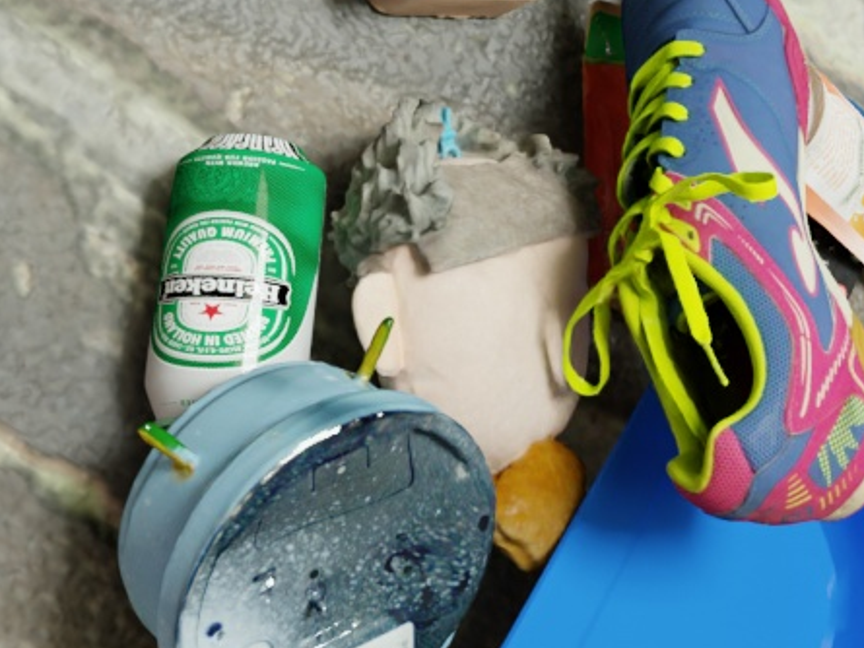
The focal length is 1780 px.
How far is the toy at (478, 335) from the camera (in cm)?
65.4
